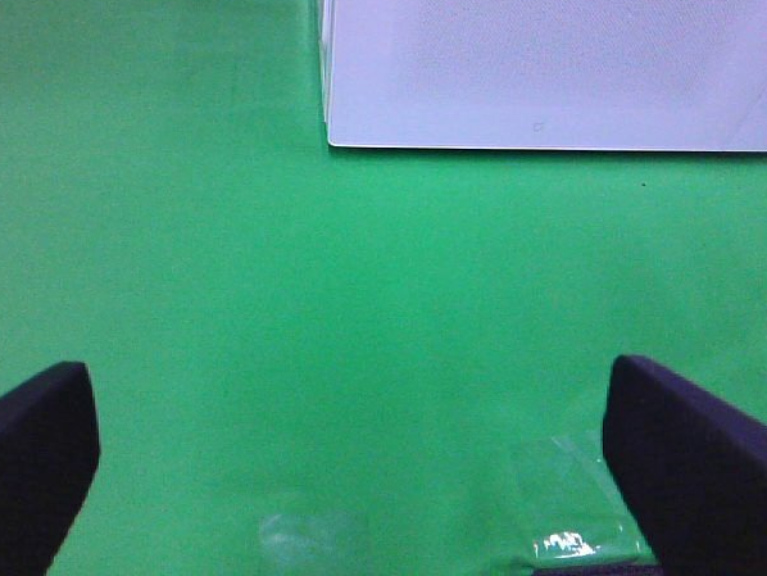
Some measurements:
1. Does aligning the hand with the glint located at (562, 539) involve moving right?
Yes.
2. Suppose you drive the end effector forward by 220 millimetres. Would you still come up short of the glint located at (562, 539)?
No.
